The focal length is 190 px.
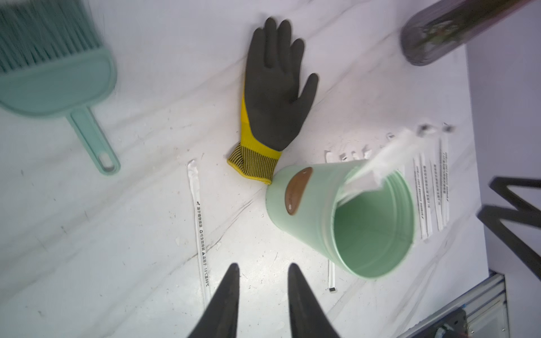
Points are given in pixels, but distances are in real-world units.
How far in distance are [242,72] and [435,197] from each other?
1.677ft

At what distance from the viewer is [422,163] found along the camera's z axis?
43.9 cm

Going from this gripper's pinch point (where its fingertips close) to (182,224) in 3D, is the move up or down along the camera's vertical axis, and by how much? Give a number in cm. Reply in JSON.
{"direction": "down", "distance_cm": 2.3}

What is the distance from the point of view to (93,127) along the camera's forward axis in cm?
22.4

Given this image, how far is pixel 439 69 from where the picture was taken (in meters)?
0.476

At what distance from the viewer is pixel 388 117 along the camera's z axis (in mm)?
406

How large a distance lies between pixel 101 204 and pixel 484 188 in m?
0.876

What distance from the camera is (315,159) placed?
1.109 ft

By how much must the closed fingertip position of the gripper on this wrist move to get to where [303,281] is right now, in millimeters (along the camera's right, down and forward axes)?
(16, -5, -15)

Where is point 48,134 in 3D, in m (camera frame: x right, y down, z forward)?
(-0.245, -0.034, 0.214)

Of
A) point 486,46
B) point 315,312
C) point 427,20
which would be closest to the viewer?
point 315,312

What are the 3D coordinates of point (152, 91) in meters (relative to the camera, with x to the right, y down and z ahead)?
(-0.150, -0.092, 0.252)

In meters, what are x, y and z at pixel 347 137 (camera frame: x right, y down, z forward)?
(0.156, -0.052, 0.365)

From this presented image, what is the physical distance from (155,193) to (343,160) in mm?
313

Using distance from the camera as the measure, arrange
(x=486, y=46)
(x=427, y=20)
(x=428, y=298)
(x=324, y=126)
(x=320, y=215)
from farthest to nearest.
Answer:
(x=486, y=46)
(x=428, y=298)
(x=427, y=20)
(x=324, y=126)
(x=320, y=215)

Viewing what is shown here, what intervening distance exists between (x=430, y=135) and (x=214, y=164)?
506 mm

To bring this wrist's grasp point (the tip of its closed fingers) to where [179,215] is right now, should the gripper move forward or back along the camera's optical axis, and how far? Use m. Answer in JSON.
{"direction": "forward", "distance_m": 0.164}

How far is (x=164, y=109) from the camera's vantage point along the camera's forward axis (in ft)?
0.839

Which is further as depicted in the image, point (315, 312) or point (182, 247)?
point (182, 247)

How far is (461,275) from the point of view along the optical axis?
48.1cm

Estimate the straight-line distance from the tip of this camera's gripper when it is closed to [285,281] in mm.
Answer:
252

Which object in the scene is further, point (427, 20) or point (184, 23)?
point (427, 20)

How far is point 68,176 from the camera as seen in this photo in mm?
219

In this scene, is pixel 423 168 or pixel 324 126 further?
pixel 423 168

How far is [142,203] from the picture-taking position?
244 millimetres

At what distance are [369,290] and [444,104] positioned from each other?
1.518 ft

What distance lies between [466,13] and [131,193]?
60.7 centimetres
